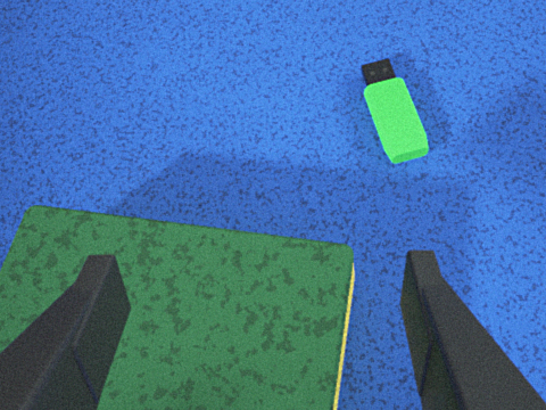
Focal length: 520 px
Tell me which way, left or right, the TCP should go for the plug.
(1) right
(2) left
1
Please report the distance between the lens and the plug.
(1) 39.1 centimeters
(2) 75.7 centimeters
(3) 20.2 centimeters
3
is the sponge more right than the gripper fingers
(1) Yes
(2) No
2
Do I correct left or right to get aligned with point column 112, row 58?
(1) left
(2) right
1
